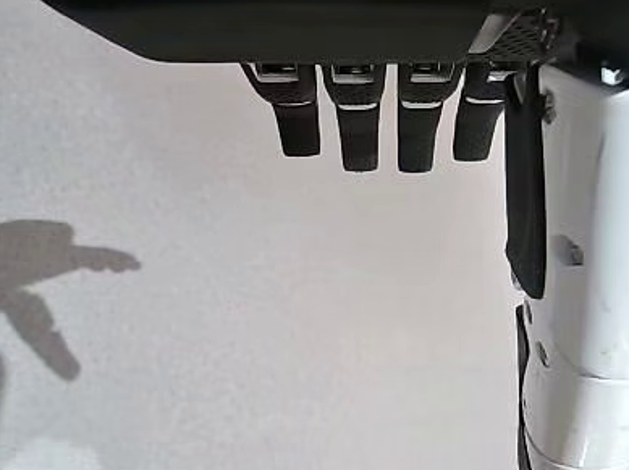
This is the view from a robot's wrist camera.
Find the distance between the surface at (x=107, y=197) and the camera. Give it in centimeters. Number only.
61.5
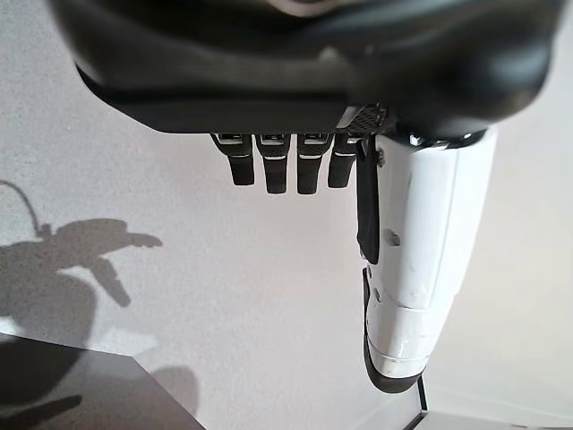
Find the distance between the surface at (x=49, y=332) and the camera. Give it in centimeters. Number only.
44.0
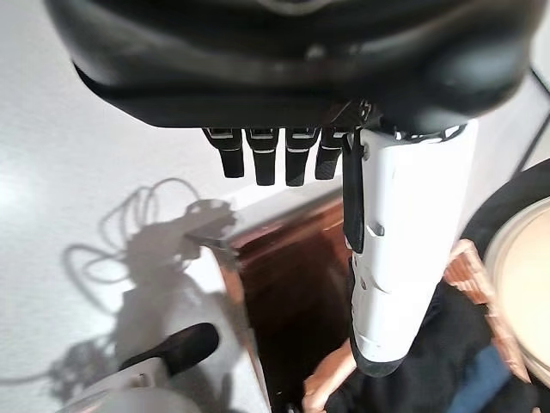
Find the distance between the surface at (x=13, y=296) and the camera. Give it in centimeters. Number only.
44.4
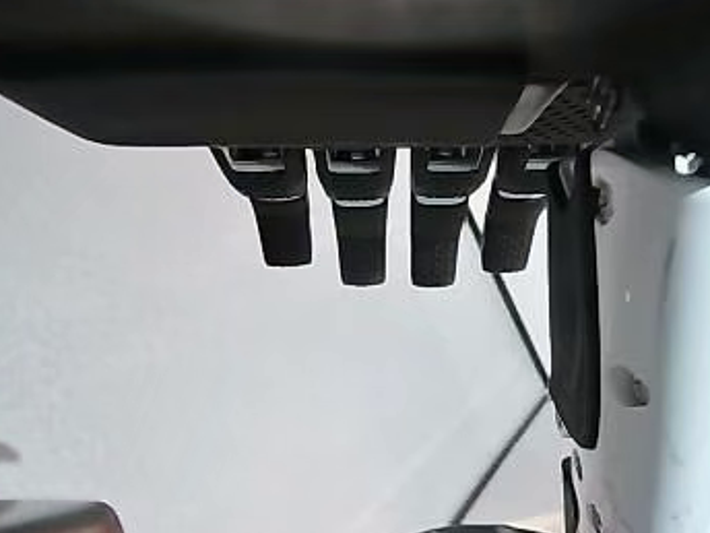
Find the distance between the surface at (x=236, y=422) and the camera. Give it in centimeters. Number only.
88.3
